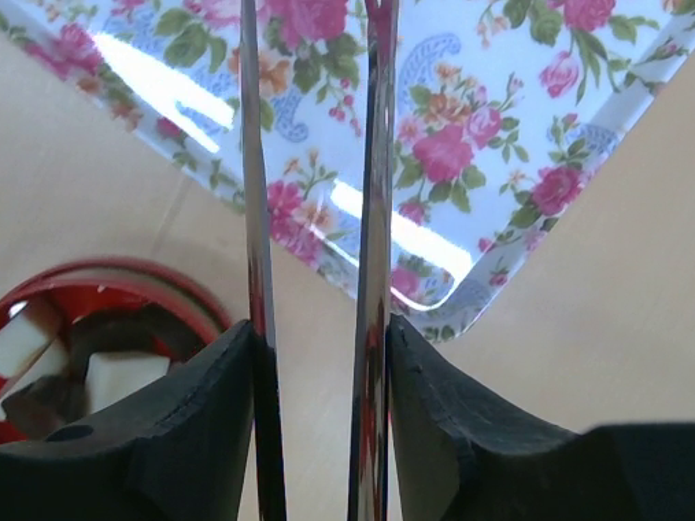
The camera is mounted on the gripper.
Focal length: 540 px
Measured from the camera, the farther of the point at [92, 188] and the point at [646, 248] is the point at [646, 248].
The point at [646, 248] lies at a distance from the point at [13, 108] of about 11.1 in.
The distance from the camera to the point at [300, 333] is 9.4 in.
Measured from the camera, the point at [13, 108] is 8.1 in away.
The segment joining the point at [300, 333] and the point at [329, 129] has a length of 3.5 in.
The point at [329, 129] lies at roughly 8.8 in from the camera.
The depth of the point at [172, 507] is 2.7 in.
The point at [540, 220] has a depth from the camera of 9.2 in.
